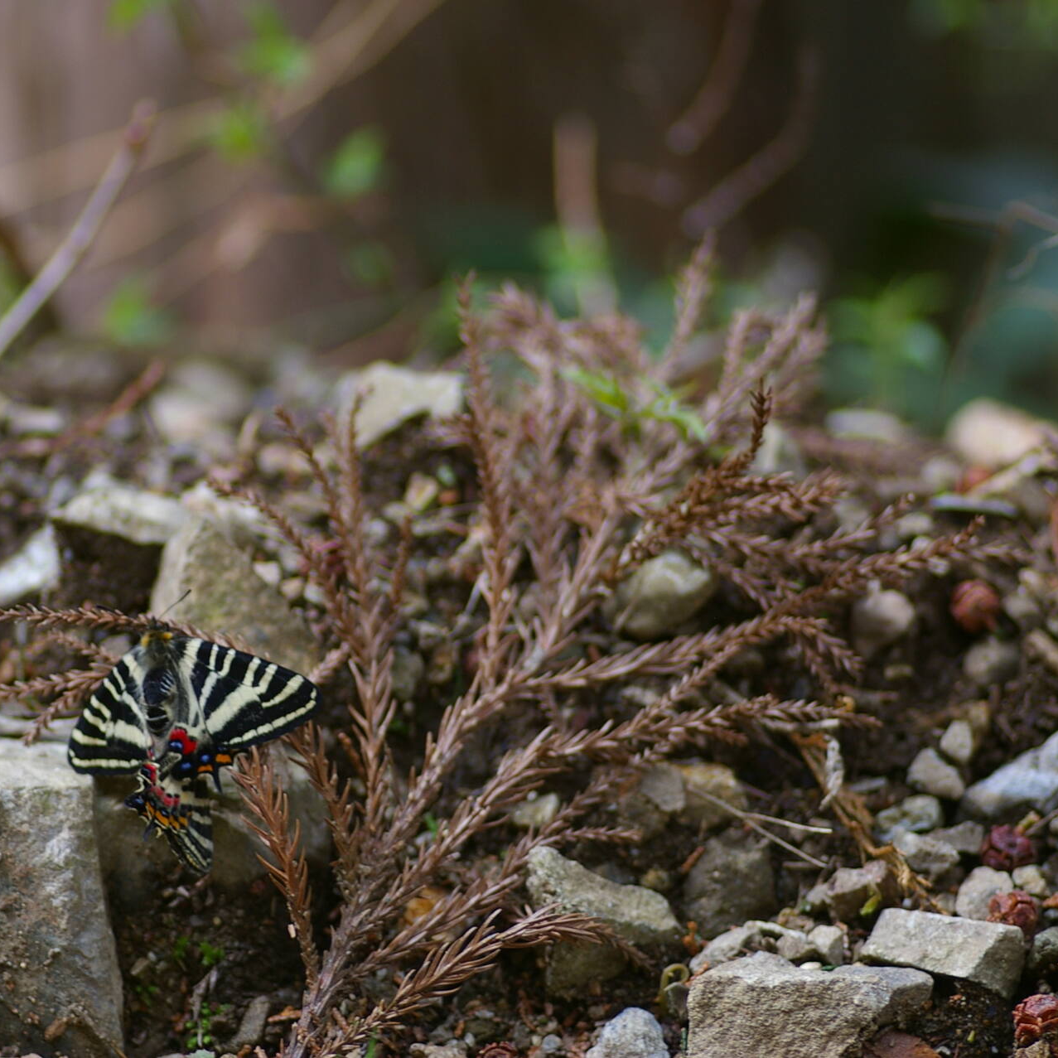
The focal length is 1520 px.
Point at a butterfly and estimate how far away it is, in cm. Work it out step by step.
Position in the image: (185, 727)
Endpoints: (86, 772), (268, 660)
Size in the image = sqrt((268 - 86)**2 + (772 - 660)**2) = 214 px
Real size ~ 4.7 cm
Depth = focal length * real size / size in the image = 1520 * 4.7 / 214 = 33.4 cm
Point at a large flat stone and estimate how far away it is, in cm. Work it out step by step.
Position in the image: (948, 947)
Endpoints: (870, 933), (1023, 961)
Size in the image = sqrt((1023 - 870)**2 + (961 - 933)**2) = 156 px
Real size ~ 3.4 cm
Depth = focal length * real size / size in the image = 1520 * 3.4 / 156 = 33.1 cm
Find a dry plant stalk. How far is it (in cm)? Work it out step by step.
Position in the image: (536, 634)
Endpoints: (288, 1054), (804, 302)
Size in the image = sqrt((804 - 288)**2 + (1054 - 302)**2) = 912 px
Real size ~ 22.5 cm
Depth = focal length * real size / size in the image = 1520 * 22.5 / 912 = 37.5 cm
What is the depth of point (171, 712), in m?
0.339
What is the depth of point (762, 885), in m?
0.367
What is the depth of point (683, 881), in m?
0.371
